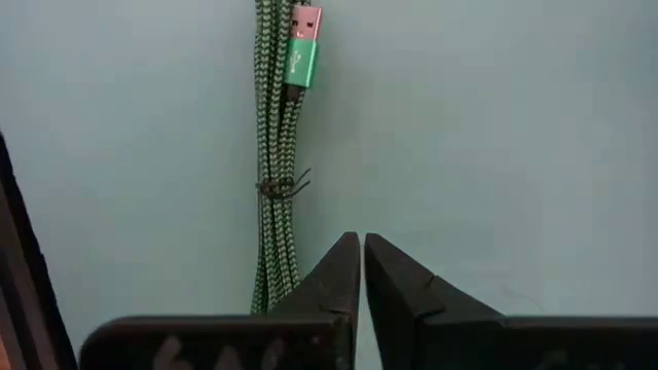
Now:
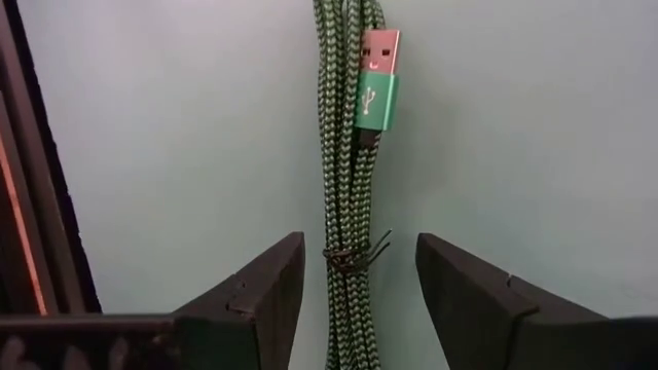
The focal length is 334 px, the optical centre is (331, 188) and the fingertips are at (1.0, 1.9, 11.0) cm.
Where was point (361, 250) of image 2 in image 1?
[286, 184]
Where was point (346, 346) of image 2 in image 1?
[272, 260]
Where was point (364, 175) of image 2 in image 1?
[290, 123]
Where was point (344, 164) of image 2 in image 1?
[274, 112]
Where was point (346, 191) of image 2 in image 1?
[275, 134]
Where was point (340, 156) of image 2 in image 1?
[271, 105]
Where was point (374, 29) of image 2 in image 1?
[302, 5]
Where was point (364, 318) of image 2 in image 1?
[287, 237]
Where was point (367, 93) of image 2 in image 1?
[294, 55]
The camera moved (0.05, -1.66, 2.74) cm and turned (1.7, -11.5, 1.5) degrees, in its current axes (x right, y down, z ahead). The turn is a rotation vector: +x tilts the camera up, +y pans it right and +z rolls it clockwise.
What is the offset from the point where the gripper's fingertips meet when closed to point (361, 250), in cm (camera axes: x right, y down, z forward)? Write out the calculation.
In image 1: (286, 184)
Lens distortion: small
With the camera's turn undone = (286, 184) rotated by (-1.7, 11.5, -1.5) degrees = (353, 194)
Disparity in y = 194 - 250 = -56 px
Pixels from centre = 194 - 188 = 6 px
Depth = (focal length * move down - pixels from centre * move ahead) / disparity = (334 * (-1.66) - 6 * 2.74) / (-56) = (-554.44 - 16.44) / (-56) = -570.88 / (-56) = 10.2 cm
Right of the camera = (x - centre x) * depth / focal length = (361 - 331) * 10.2 / 334 = 0.9 cm
Down from the camera = (y - centre y) * depth / focal length = (250 - 188) * 10.2 / 334 = 1.9 cm
From the fingertips = (right, down, depth) - fingertips = (0.9, 1.9, 10.2) - (1.0, 1.9, 11.0) = (-0.1, 0.0, -0.8) cm
Would the fingertips close on that exact spot? yes
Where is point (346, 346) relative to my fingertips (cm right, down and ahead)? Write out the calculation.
In image 1: (272, 260)
Lens distortion: small
With the camera's turn undone = (272, 260) rotated by (-1.7, 11.5, -1.5) degrees = (341, 270)
Disparity in y = 270 - 346 = -76 px
Pixels from centre = 270 - 188 = 82 px
Depth = (focal length * move down - pixels from centre * move ahead) / disparity = (334 * (-1.66) - 82 * 2.74) / (-76) = (-554.44 - 224.68) / (-76) = -779.12 / (-76) = 10.3 cm
Right of the camera = (x - centre x) * depth / focal length = (346 - 331) * 10.3 / 334 = 0.5 cm
Down from the camera = (y - centre y) * depth / focal length = (346 - 188) * 10.3 / 334 = 4.9 cm
From the fingertips = (right, down, depth) - fingertips = (0.5, 4.9, 10.3) - (1.0, 1.9, 11.0) = (-0.5, 3.0, -0.7) cm
Would the fingertips close on that exact spot? no
